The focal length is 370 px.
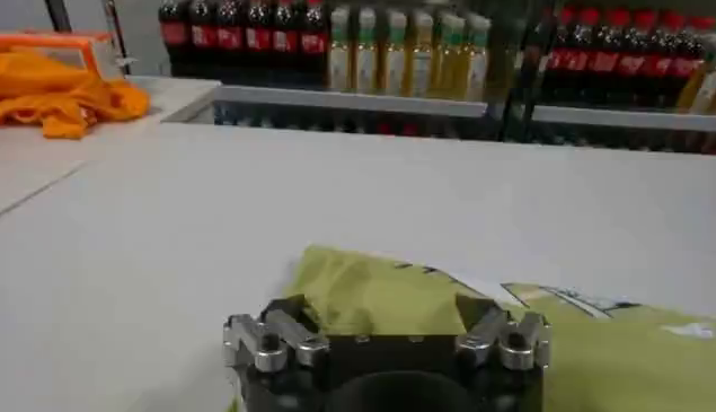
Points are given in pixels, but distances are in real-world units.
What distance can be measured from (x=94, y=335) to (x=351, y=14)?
3.210 ft

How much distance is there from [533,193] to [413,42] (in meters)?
0.688

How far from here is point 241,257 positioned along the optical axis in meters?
0.278

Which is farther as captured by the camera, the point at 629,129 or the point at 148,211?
the point at 629,129

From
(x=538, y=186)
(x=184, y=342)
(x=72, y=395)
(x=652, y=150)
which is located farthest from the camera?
(x=652, y=150)

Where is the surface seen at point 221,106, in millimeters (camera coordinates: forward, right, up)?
(1209, -445, 323)

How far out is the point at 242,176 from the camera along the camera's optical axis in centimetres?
39.1

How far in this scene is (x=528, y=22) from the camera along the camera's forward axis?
820 mm

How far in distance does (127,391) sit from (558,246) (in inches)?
13.03

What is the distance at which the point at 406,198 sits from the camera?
382mm

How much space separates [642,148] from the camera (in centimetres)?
120.6

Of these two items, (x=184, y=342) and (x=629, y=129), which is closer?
(x=184, y=342)

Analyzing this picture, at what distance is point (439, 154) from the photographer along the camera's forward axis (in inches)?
19.21

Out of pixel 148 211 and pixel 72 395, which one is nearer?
pixel 72 395

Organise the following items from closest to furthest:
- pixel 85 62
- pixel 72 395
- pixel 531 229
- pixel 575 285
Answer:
1. pixel 72 395
2. pixel 575 285
3. pixel 531 229
4. pixel 85 62

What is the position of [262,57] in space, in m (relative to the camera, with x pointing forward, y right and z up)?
(0.974, -0.252, 0.391)

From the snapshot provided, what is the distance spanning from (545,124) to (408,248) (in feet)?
3.614

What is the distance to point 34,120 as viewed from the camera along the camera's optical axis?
477mm

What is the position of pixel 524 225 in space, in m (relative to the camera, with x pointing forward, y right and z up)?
(0.355, 0.160, -0.018)

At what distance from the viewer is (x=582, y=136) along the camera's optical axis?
1.218 metres

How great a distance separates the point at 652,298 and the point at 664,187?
0.242m

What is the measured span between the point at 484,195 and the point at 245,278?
0.264 m

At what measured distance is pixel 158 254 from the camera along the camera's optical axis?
273 millimetres
